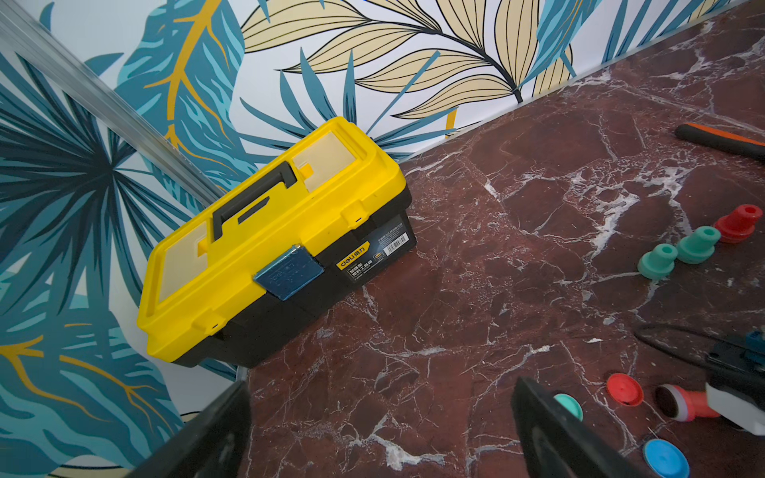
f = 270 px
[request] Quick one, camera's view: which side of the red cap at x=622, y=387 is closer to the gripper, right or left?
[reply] left
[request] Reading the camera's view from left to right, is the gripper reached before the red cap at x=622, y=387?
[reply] yes
